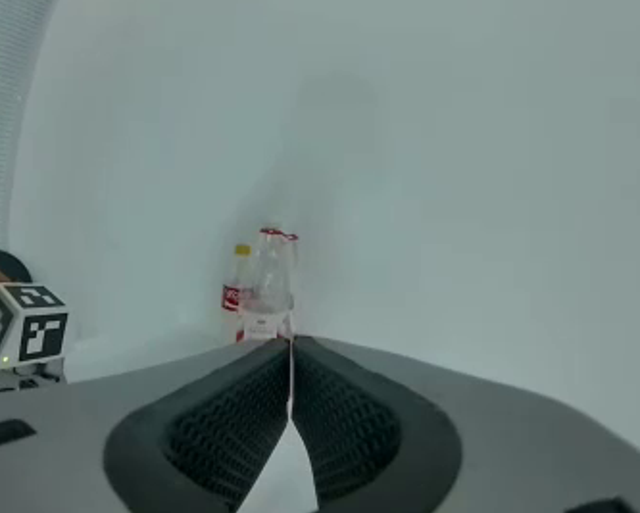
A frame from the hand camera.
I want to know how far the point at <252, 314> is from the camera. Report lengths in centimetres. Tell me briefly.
48.6 cm.
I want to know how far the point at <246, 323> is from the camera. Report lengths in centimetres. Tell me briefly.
48.8 cm.
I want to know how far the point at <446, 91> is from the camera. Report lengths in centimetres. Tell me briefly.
38.8 cm.
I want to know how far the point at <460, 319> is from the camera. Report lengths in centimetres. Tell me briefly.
42.9 cm.
